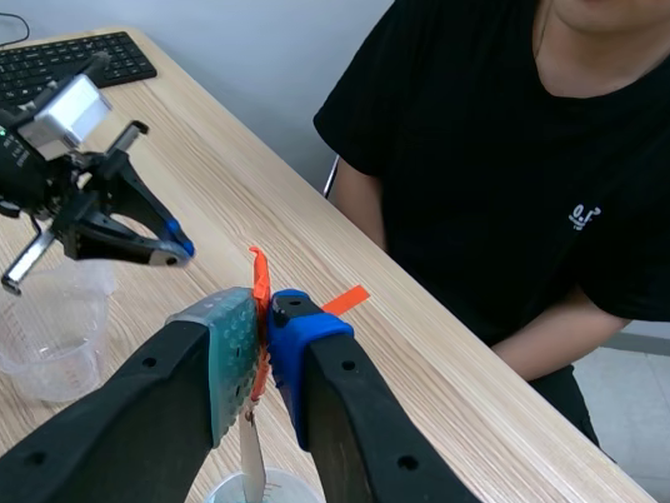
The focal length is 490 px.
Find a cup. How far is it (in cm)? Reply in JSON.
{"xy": [44, 337], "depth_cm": 45.1}
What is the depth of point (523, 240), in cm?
59.6
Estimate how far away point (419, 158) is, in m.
0.618
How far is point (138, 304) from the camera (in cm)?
50.8
